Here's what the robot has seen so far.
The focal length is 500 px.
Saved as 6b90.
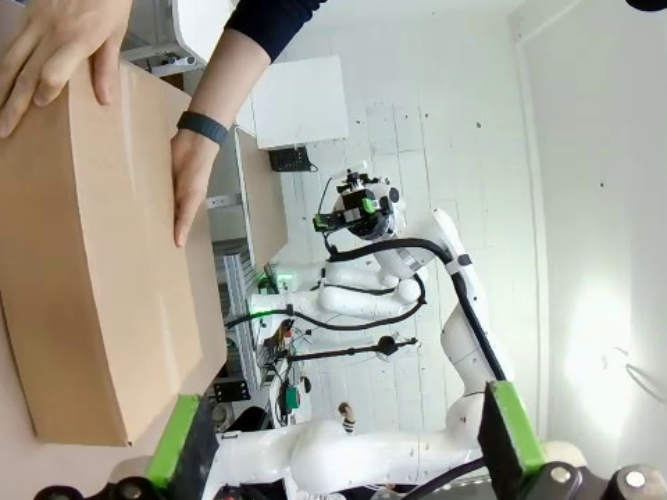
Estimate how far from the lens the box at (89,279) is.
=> 362 mm.
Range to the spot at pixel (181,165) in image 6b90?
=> 575 mm.
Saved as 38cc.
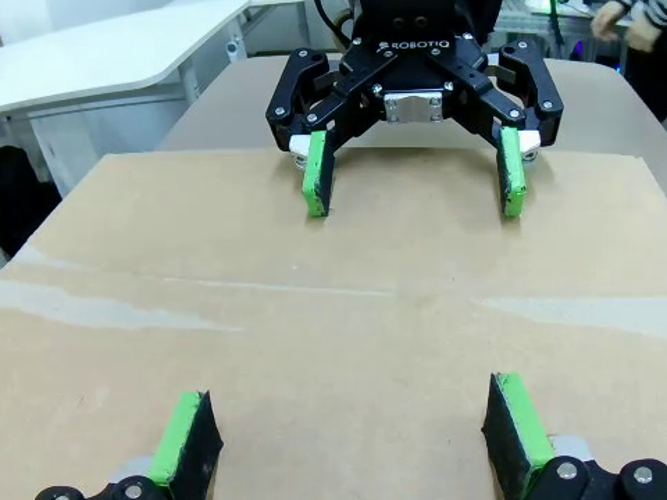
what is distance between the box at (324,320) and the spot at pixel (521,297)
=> 76 mm.
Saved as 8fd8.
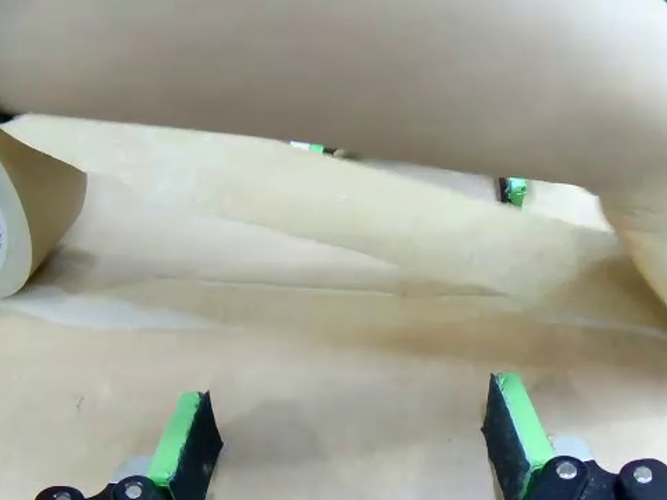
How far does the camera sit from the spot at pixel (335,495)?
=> 133 mm.
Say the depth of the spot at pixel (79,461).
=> 137 mm.
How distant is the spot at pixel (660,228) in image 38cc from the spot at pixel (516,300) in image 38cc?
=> 96 mm.
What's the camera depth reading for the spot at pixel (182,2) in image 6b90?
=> 1015 mm.
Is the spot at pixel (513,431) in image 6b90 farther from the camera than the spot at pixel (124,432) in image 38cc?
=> No.
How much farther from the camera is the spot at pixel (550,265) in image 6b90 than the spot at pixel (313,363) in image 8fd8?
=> 2737 mm.
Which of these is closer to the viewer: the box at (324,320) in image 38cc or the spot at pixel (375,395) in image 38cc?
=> The spot at pixel (375,395) in image 38cc.
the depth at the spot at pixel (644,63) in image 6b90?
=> 1657 mm.
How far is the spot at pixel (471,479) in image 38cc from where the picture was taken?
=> 128 mm.
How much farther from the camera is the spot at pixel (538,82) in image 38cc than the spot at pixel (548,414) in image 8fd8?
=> 86 mm.
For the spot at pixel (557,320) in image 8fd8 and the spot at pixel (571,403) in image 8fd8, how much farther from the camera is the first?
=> 27 mm.
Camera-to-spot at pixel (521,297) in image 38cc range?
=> 183 mm.
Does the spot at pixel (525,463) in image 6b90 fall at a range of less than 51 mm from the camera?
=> No.
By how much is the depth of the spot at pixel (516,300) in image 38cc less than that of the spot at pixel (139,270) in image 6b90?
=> 274 mm.
